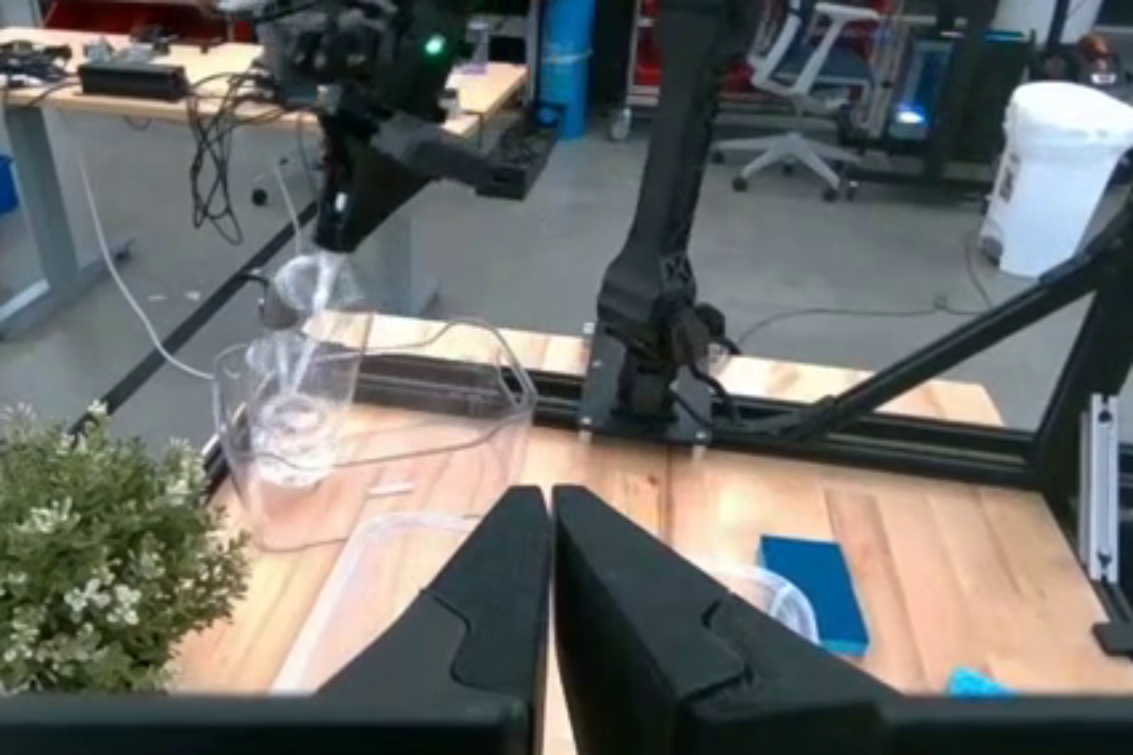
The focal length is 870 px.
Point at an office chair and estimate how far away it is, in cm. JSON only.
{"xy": [817, 54], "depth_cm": 356.1}
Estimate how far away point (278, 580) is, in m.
0.667
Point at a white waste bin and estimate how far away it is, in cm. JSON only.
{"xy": [1059, 161], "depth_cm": 289.6}
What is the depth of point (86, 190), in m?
3.203
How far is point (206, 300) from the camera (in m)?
2.907
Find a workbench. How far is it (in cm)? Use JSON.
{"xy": [222, 62], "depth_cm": 232.9}
